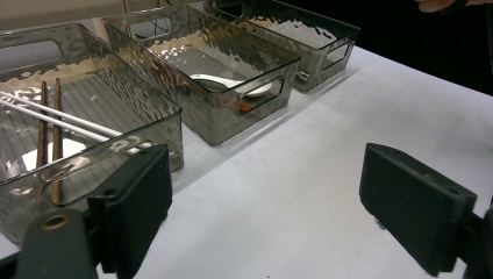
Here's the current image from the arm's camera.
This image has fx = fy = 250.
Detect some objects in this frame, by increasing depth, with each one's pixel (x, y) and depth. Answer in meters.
1. brown wooden chopstick: [57, 145]; 0.268 m
2. brown wooden chopstick: [42, 143]; 0.269 m
3. white chopstick: [94, 136]; 0.279 m
4. white chopstick: [111, 133]; 0.283 m
5. clear gray plastic bin: [99, 87]; 0.366 m
6. clear gray plastic bin: [324, 45]; 0.372 m
7. white spoon: [227, 83]; 0.384 m
8. clear gray plastic bin: [226, 79]; 0.417 m

